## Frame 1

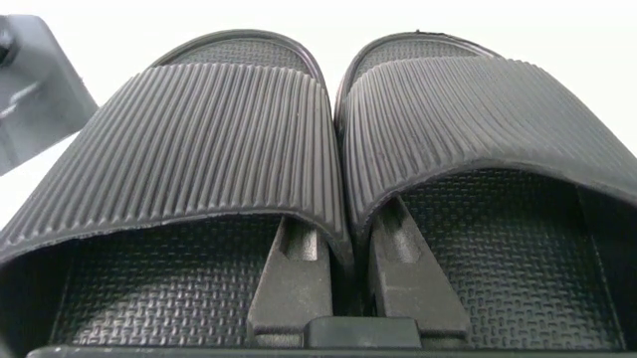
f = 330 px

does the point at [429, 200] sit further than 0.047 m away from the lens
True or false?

True

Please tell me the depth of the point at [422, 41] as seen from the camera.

About 0.153 m.

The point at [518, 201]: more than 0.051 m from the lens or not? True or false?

True

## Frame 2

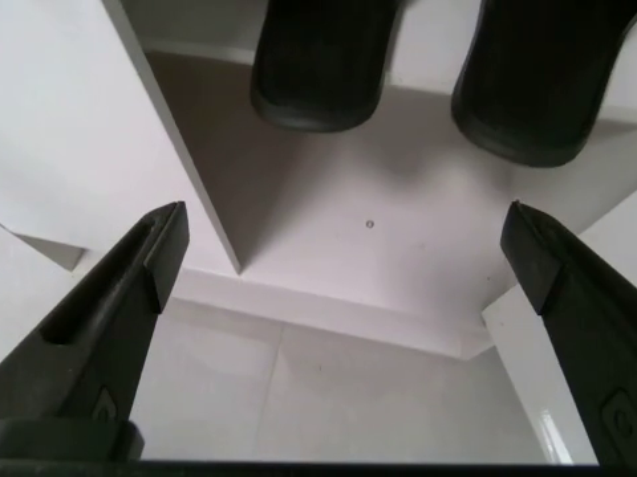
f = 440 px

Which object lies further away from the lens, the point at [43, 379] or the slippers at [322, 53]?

The slippers at [322, 53] is the more distant one.

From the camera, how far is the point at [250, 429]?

I'd say 0.531 m.

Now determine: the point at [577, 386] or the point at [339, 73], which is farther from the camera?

My answer is the point at [339, 73].

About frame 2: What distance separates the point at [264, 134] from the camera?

0.513 m or so.

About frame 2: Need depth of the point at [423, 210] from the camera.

It's about 0.470 m away.

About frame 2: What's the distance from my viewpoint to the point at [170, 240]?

Estimated at 0.119 m.

